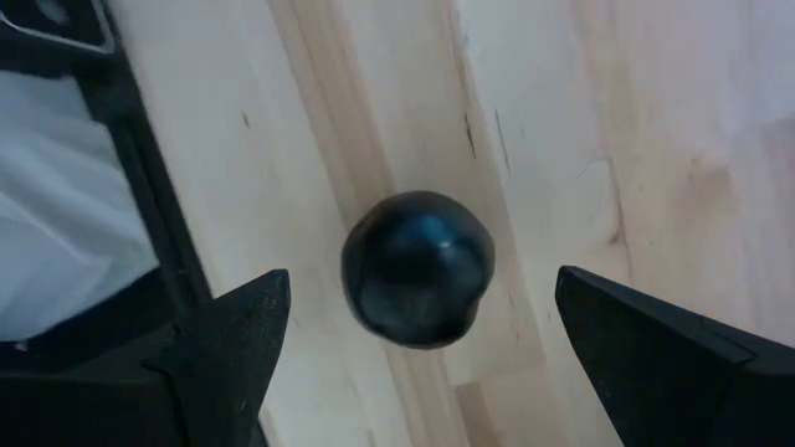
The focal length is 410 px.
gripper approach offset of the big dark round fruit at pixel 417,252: 1.0 in
